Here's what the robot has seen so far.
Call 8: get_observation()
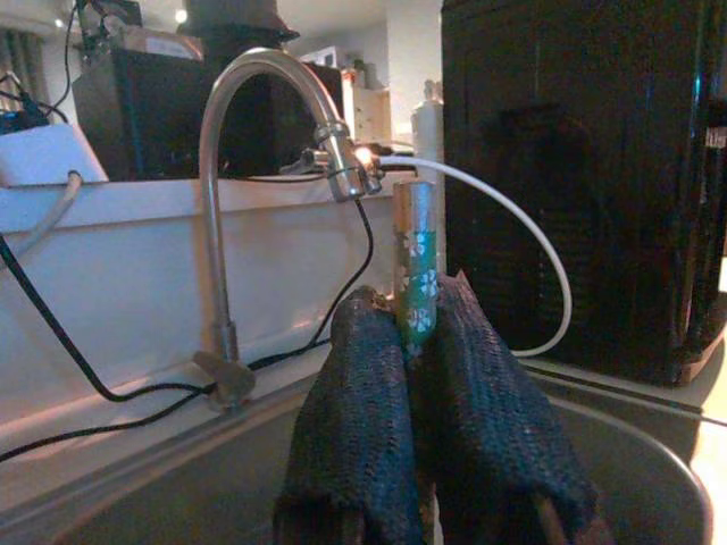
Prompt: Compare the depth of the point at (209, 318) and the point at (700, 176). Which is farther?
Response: point at (209, 318)

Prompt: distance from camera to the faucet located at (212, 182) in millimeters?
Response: 450

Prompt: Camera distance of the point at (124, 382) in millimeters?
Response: 467

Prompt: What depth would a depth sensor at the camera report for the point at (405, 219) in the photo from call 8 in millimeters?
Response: 79

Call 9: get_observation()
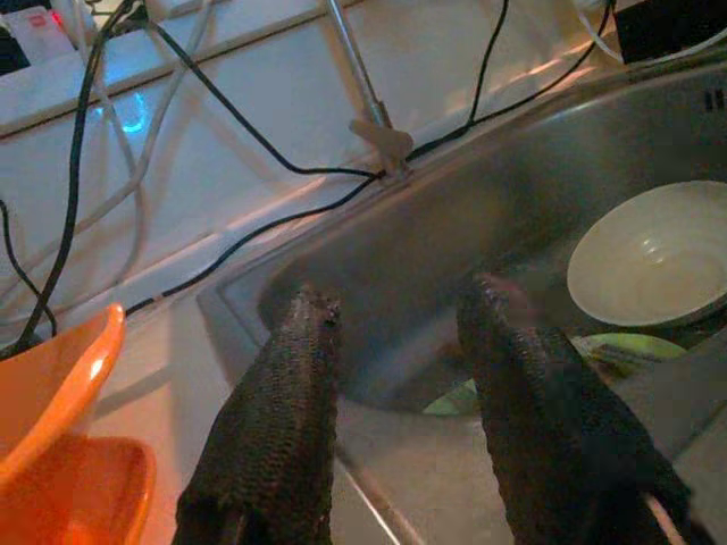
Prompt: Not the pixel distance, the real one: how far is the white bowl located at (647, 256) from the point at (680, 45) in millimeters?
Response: 253

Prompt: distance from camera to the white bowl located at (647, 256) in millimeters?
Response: 462

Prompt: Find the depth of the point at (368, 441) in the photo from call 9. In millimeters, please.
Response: 164

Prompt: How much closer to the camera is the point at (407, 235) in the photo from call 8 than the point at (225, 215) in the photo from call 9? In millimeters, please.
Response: 442

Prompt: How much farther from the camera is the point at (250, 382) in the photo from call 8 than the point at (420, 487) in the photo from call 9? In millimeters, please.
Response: 340

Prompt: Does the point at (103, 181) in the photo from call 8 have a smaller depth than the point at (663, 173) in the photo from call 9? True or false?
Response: True.

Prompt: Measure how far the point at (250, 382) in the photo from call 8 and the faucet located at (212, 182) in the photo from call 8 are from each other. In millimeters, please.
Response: 205

